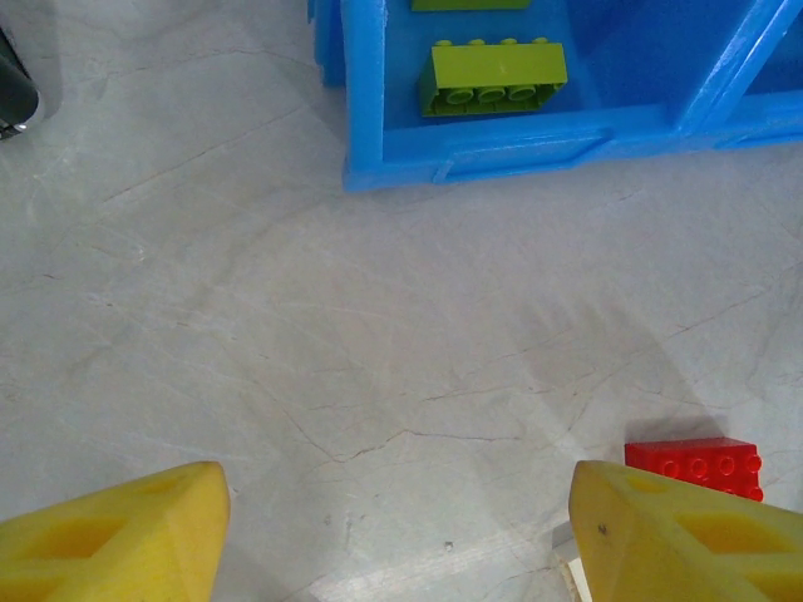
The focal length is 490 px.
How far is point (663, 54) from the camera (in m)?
0.21
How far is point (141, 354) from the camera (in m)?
0.22
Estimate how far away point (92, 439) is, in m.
0.21
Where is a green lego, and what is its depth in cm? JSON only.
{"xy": [478, 78], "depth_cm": 22.3}
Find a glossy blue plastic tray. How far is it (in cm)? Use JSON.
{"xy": [670, 75], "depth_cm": 20.9}
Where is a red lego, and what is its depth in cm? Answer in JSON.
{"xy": [723, 464], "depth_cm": 24.7}
